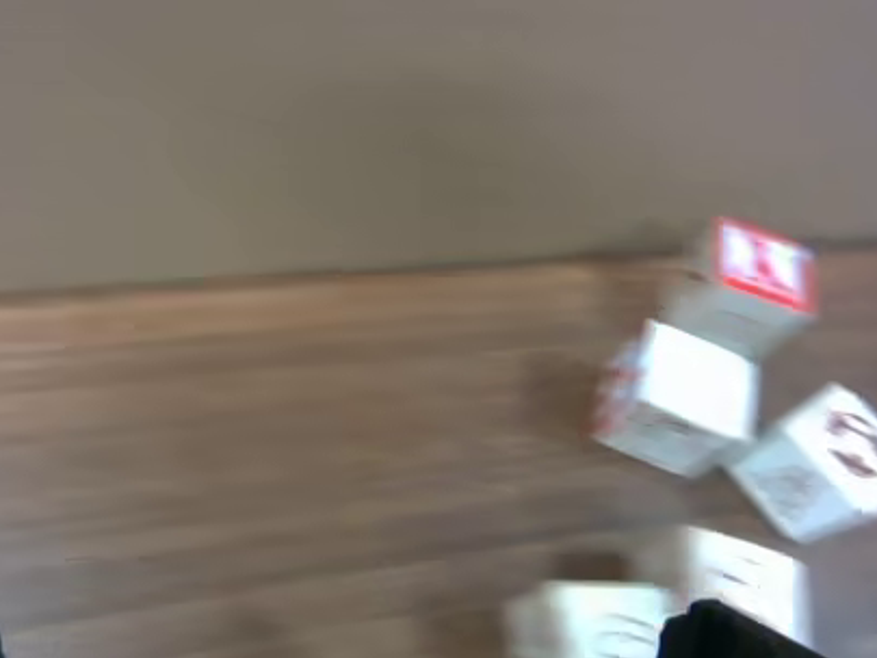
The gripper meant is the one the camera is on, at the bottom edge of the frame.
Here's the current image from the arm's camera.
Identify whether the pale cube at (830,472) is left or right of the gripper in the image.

right

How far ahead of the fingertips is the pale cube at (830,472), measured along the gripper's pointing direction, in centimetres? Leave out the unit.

10

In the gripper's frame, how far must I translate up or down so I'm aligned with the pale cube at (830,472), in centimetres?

down by 4

